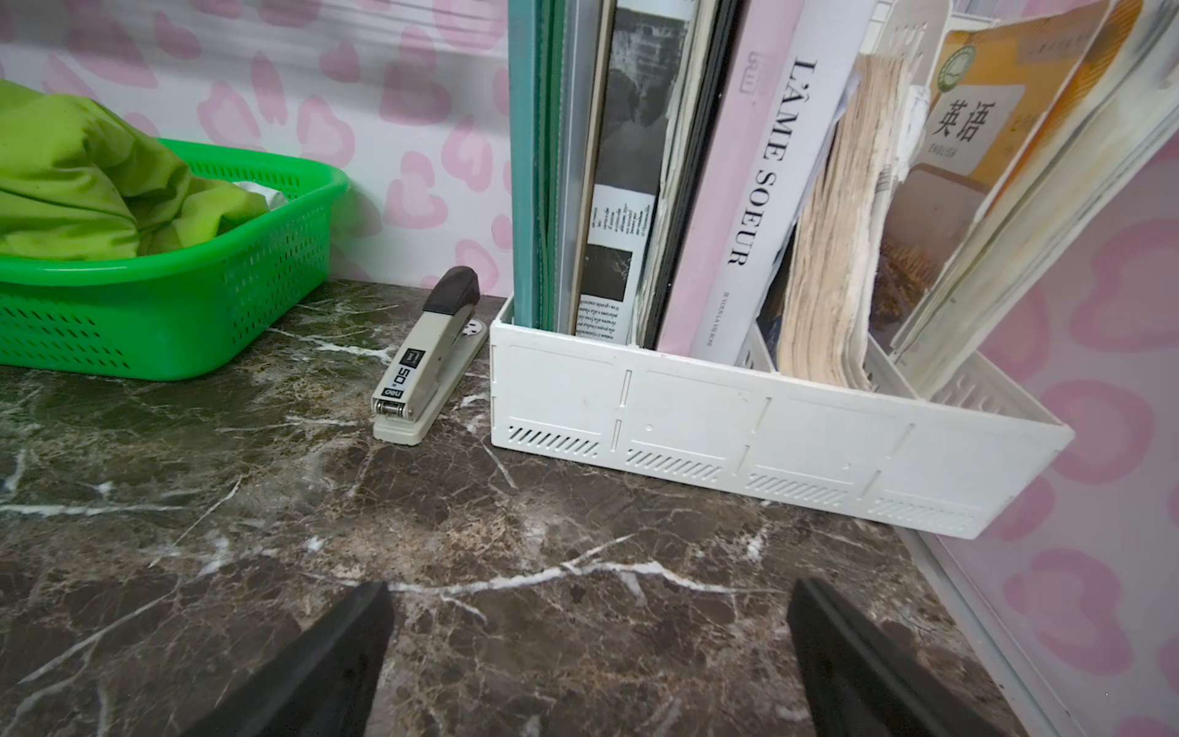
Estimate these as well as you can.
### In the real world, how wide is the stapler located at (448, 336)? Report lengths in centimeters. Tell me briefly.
roughly 5.4 cm

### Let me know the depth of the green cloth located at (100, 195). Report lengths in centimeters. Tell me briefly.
Estimated at 22.1 cm.

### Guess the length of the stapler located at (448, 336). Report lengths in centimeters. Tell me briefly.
It's about 14.3 cm long.

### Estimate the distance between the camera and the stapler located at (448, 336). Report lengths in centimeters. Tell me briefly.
Depth: 31.2 cm.

